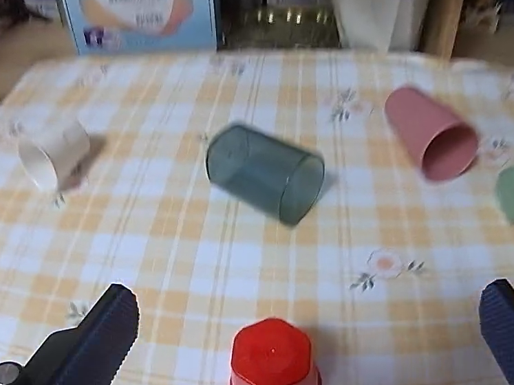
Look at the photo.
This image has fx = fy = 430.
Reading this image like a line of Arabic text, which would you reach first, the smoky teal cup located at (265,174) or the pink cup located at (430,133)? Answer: the pink cup
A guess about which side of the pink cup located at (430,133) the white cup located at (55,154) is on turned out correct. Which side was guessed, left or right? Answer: left
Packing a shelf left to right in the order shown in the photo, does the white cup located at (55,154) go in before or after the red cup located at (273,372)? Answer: before
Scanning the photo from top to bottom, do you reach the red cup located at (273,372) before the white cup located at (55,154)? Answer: no
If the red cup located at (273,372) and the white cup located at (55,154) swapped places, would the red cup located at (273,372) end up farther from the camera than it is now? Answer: yes
